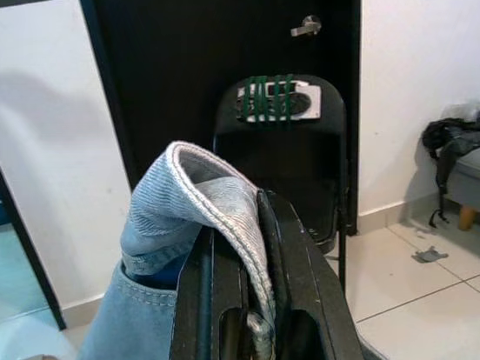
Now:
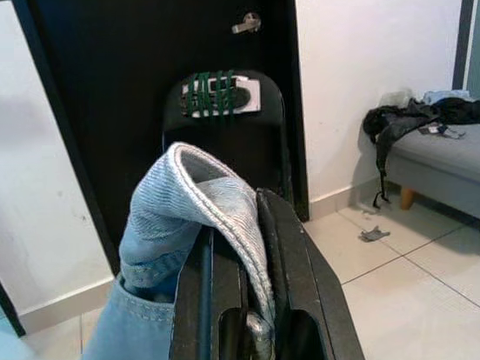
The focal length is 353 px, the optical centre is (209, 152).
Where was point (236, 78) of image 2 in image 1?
[296, 83]
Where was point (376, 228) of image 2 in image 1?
[432, 248]
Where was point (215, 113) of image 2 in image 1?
[271, 118]
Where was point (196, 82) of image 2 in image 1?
[252, 85]
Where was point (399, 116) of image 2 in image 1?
[465, 130]
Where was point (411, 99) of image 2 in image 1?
out of view
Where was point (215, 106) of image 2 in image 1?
[272, 111]
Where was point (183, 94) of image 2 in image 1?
[238, 97]
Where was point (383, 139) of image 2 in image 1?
[446, 154]
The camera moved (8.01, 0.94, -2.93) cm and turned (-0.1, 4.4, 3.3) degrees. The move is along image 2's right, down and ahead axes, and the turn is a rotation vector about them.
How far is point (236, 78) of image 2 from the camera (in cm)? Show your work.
In image 1: (296, 83)
Lens distortion: small
Corrected for the turn = (296, 83) rotated by (0.1, -4.4, -3.3) degrees = (264, 79)
Parallax in x = 264 - 236 = 28 px
Pixels from centre = 264 - 209 = 55 px
Depth = (focal length * move right - pixels from centre * move ahead) / parallax = (353 * 8.01 - 55 * (-2.93)) / 28 = (2827.53 - (-161.15)) / 28 = 2988.68 / 28 = 106.7 cm
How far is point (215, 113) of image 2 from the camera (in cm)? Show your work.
In image 1: (271, 118)
Lens distortion: small
Corrected for the turn = (271, 118) rotated by (0.1, -4.4, -3.3) degrees = (241, 115)
Parallax in x = 241 - 215 = 26 px
Pixels from centre = 241 - 209 = 32 px
Depth = (focal length * move right - pixels from centre * move ahead) / parallax = (353 * 8.01 - 32 * (-2.93)) / 26 = (2827.53 - (-93.76)) / 26 = 2921.29 / 26 = 112.4 cm
